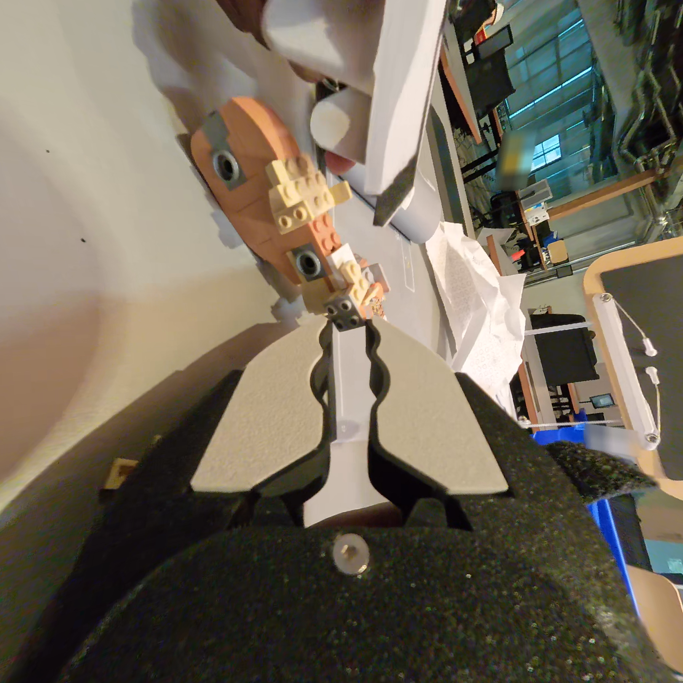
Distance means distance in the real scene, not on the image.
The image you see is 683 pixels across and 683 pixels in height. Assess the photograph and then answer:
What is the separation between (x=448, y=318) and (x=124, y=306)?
30.7 cm

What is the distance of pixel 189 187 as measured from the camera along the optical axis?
134 millimetres

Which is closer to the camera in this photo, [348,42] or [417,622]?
[417,622]

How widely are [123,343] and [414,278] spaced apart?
0.255 metres

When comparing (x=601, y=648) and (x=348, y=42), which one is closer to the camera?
(x=601, y=648)

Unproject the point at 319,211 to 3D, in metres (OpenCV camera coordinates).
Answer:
(-0.009, -0.055, 0.130)

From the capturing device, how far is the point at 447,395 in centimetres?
8.6

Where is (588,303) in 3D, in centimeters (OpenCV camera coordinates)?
(37.6, -5.8, 45.5)

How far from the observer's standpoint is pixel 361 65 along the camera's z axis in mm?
99

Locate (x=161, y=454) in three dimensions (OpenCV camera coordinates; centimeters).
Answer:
(-4.0, 2.5, 7.0)

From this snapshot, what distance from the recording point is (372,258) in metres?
0.240

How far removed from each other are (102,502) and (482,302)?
13.07 inches

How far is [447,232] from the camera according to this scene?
0.384 meters

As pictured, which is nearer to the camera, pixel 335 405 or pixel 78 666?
pixel 78 666

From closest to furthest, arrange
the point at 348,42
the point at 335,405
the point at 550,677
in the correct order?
the point at 550,677, the point at 348,42, the point at 335,405

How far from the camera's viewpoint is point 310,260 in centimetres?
13.7

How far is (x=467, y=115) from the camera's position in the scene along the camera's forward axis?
2143mm

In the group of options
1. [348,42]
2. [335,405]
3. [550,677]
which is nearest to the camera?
[550,677]

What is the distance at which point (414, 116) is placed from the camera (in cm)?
10.3

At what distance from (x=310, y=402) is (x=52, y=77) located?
0.448 feet

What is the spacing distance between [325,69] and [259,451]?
0.122 m

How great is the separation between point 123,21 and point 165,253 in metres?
0.099

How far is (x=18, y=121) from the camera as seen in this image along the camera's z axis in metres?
0.095
